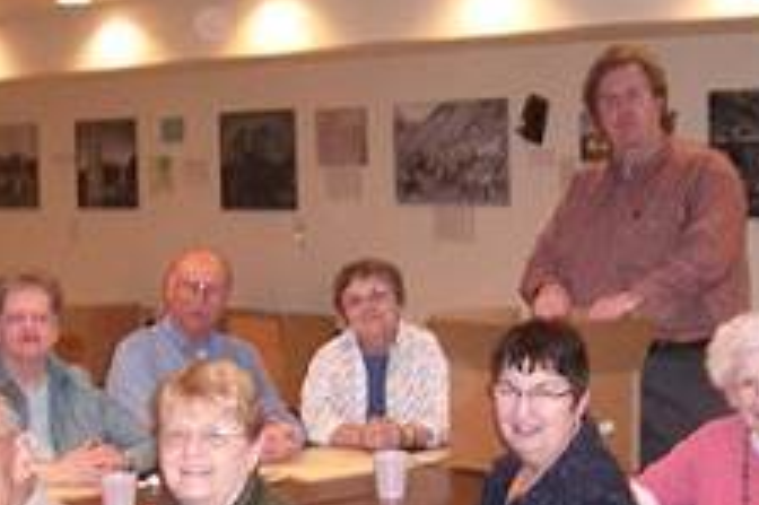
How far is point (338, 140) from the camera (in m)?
9.590
